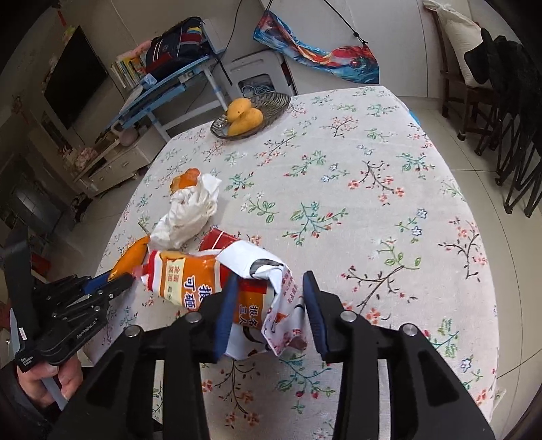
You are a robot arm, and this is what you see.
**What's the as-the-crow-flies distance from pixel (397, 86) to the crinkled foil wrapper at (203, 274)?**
127.6cm

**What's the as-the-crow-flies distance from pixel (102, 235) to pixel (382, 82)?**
224.0cm

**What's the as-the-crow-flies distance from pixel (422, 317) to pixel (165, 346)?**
14.2cm

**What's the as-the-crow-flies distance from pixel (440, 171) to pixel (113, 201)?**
222.5cm

